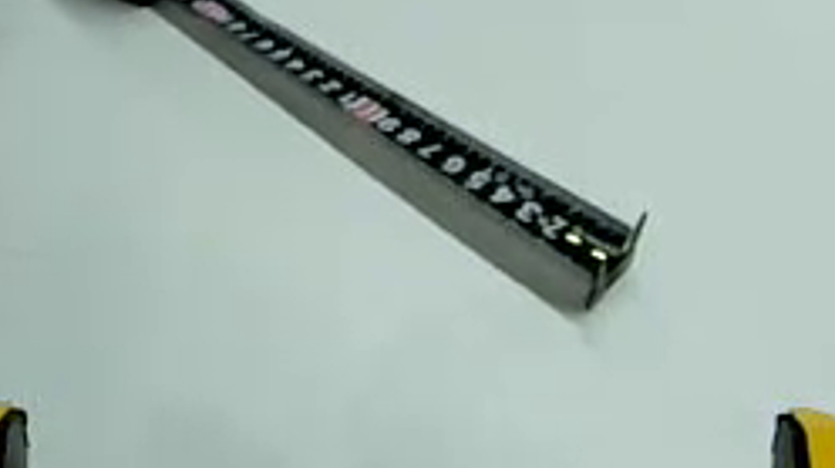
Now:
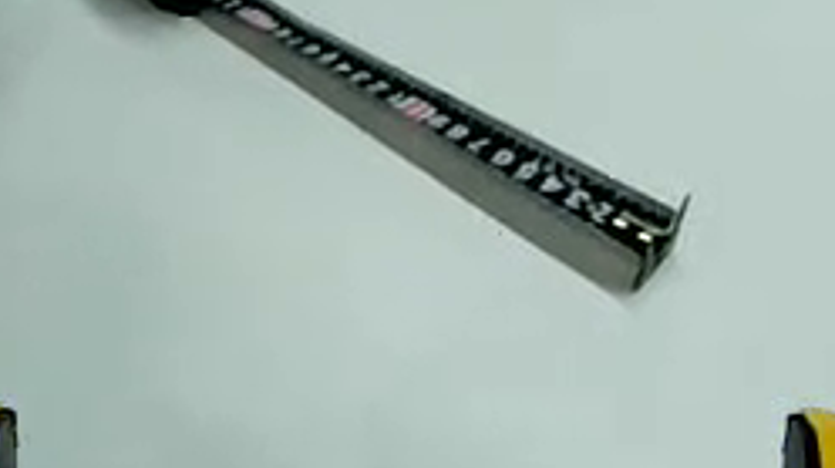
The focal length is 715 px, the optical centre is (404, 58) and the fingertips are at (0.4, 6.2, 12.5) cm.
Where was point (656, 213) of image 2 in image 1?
[612, 230]
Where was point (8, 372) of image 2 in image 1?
out of view
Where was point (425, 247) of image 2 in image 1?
[372, 256]
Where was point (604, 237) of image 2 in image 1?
[555, 254]
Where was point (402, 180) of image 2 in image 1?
[353, 184]
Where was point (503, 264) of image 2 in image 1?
[458, 273]
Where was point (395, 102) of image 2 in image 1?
[347, 103]
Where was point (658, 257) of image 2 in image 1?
[611, 277]
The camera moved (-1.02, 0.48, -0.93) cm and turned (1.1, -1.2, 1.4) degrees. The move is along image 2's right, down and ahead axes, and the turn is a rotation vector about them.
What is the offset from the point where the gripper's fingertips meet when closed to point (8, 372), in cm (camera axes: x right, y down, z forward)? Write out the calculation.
Same point in image 1: out of view, so can't triangulate
Depth by eye ≈ 17.9 cm
Right of the camera ≈ -12.1 cm
Down from the camera ≈ 9.6 cm
From the fingertips = (right, down, depth) - fingertips = (-12.1, 9.6, 17.9) - (0.4, 6.2, 12.5) = (-12.5, 3.4, 5.4) cm
Between the fingers? no
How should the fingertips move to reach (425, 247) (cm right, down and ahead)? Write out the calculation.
Same point in image 1: (372, 256)
Lens distortion: small
With the camera's turn undone = (372, 256) rotated by (-1.1, 1.2, -1.4) degrees = (392, 271)
Parallax in x = 392 - 425 = -33 px
Pixels from centre = 392 - 404 = -12 px
Depth = (focal length × move right - pixels from centre × move ahead) / parallax = (715 × (-1.02) - (-12) × (-0.93)) / (-33) = (-729.3 - 11.16) / (-33) = -740.46 / (-33) = 22.4 cm
Right of the camera ≈ 0.7 cm
Down from the camera ≈ 6.1 cm
From the fingertips = (right, down, depth) - fingertips = (0.7, 6.1, 22.4) - (0.4, 6.2, 12.5) = (0.3, -0.1, 9.9) cm
Between the fingers? no
